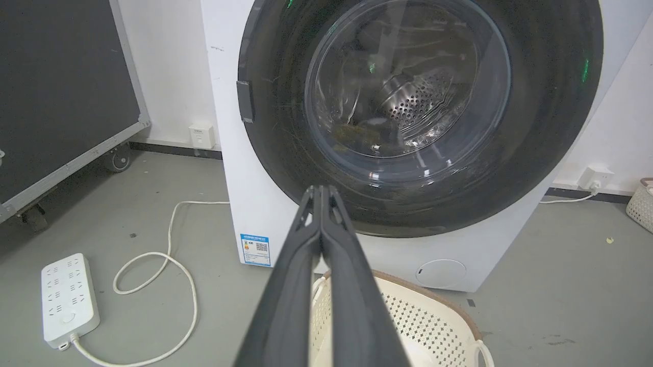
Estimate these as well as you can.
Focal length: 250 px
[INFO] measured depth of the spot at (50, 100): 67.3cm
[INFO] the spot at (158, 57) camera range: 93.8cm
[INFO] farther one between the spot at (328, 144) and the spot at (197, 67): The spot at (197, 67)
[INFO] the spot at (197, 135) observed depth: 108.6cm
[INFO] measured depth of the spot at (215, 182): 101.2cm
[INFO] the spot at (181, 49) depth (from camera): 91.4cm
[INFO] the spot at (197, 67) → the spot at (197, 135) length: 28.5cm
